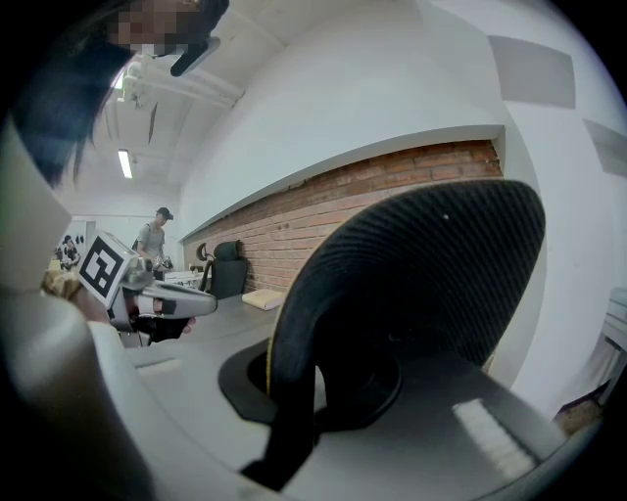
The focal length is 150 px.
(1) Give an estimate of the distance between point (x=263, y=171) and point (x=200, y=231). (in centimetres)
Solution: Roughly 213.6 centimetres.
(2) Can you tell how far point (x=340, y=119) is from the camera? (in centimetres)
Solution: Roughly 50.9 centimetres.
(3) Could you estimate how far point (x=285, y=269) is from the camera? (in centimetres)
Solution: Roughly 91.3 centimetres.
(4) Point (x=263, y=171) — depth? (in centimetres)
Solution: Roughly 81.3 centimetres.
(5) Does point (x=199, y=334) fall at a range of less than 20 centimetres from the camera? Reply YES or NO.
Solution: NO.
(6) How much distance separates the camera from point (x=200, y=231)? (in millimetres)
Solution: Roughly 2140 millimetres.
